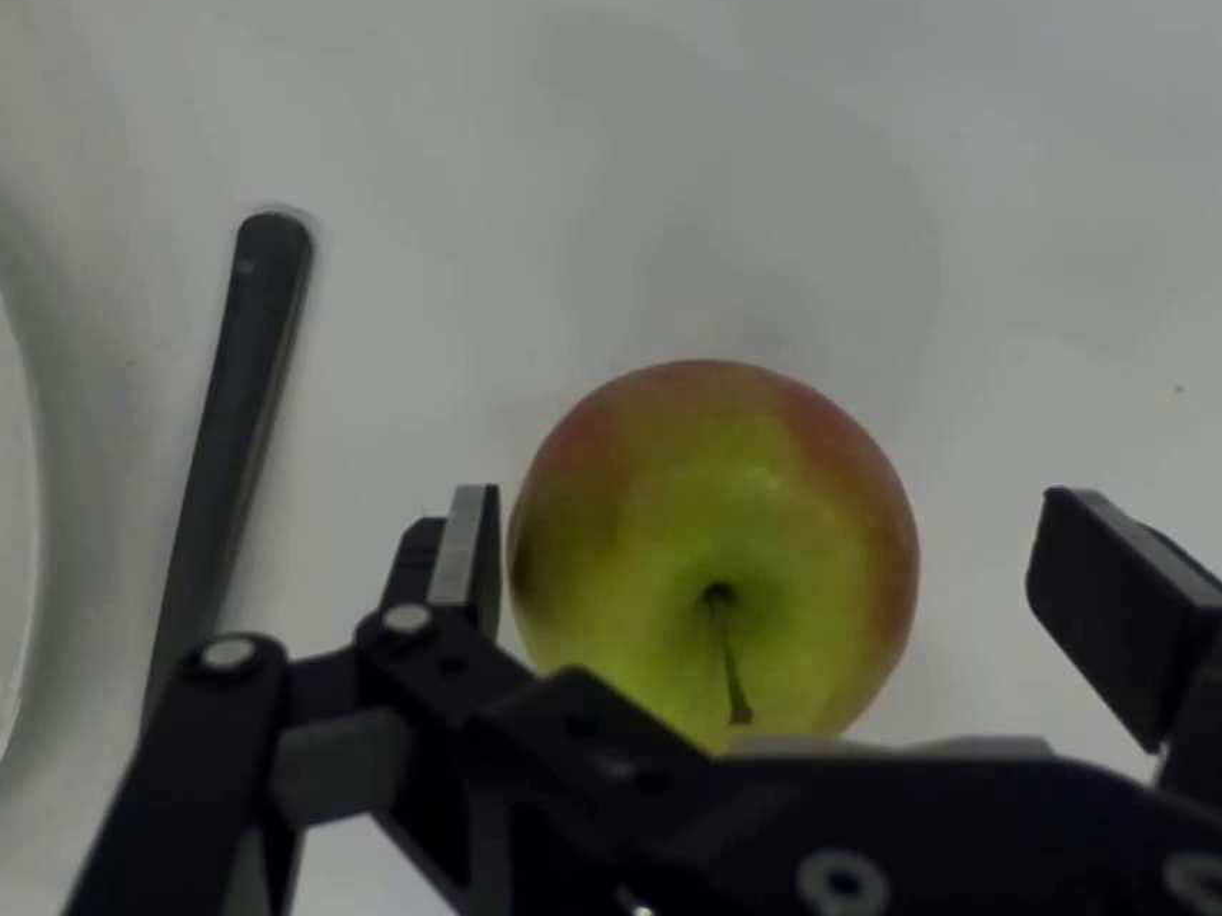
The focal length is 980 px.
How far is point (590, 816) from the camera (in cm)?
8.0
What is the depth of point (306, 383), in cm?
20.2
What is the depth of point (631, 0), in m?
0.190
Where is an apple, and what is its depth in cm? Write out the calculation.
Location: (713, 549)
Opposite edges: (533, 459), (906, 640)
Size in pixels = sqrt((906 - 533)**2 + (640 - 459)**2) = 415 px
Real size ~ 6.4 cm
Distance from the camera = focal length * real size / size in pixels = 980 * 6.4 / 415 = 15.1 cm
